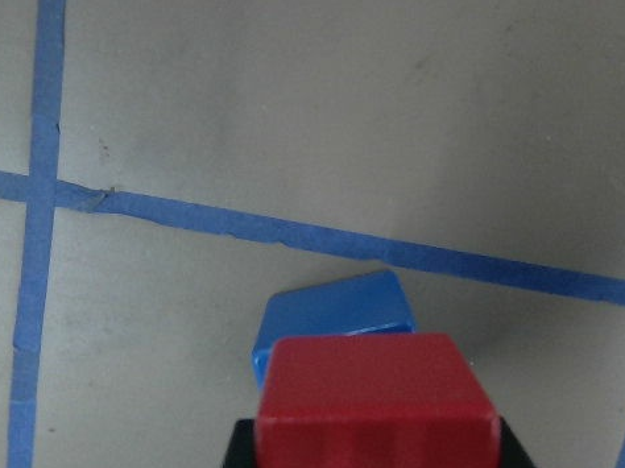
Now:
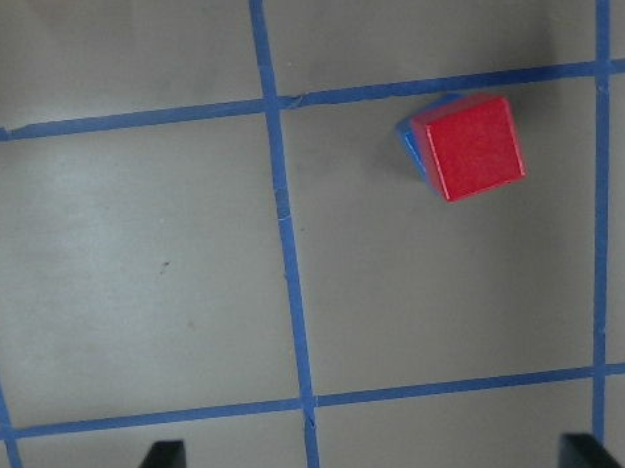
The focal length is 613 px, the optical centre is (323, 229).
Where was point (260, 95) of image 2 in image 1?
[24, 168]
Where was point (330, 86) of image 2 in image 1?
[163, 190]
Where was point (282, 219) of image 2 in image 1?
[20, 401]
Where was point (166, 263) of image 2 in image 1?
out of view
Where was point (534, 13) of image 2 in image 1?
[589, 172]
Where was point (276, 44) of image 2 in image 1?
[75, 80]
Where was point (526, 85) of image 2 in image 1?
[535, 295]
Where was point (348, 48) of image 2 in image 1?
[216, 130]
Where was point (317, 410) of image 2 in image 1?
out of view
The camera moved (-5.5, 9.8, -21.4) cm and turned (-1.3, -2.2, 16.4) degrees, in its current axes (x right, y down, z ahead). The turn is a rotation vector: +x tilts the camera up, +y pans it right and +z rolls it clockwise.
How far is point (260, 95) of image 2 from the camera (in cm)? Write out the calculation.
In image 1: (24, 168)
Lens distortion: small
With the camera's turn undone = (24, 168) rotated by (1.3, 2.2, -16.4) degrees = (45, 238)
Disparity in x = 45 − 260 = -215 px
Pixels from centre = 45 − 323 = -278 px
Depth = (focal length × move right − pixels from centre × move ahead) / disparity = (613 × (-5.5) − (-278) × (-21.4)) / (-215) = (-3371.5 − 5949.2) / (-215) = -9320.7 / (-215) = 43.4 cm
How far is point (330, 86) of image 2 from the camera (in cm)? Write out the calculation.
In image 1: (163, 190)
Lens distortion: small
With the camera's turn undone = (163, 190) rotated by (1.3, 2.2, -16.4) degrees = (181, 220)
Disparity in x = 181 − 330 = -149 px
Pixels from centre = 181 − 323 = -142 px
Depth = (focal length × move right − pixels from centre × move ahead) / disparity = (613 × (-5.5) − (-142) × (-21.4)) / (-149) = (-3371.5 − 3038.8) / (-149) = -6410.3 / (-149) = 43.0 cm
